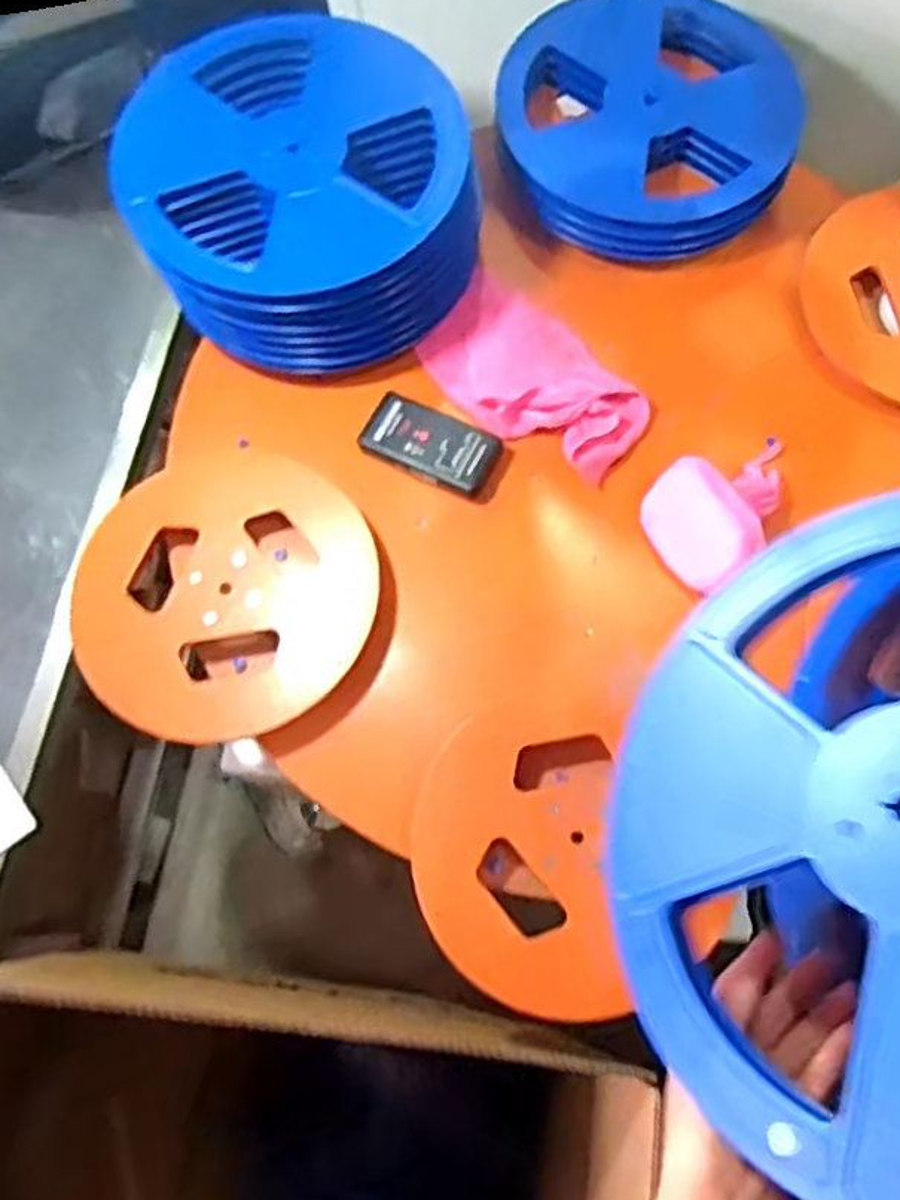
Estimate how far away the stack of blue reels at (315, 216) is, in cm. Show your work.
Opposite edges: (111, 194), (477, 194)
Actual size ~ 36.6 cm
Size in the image = 477 - 111 = 366 px
Focal length ~ 890 px
Depth = focal length * actual size / size in the image = 890 * 36.6 / 366 = 89.0 cm
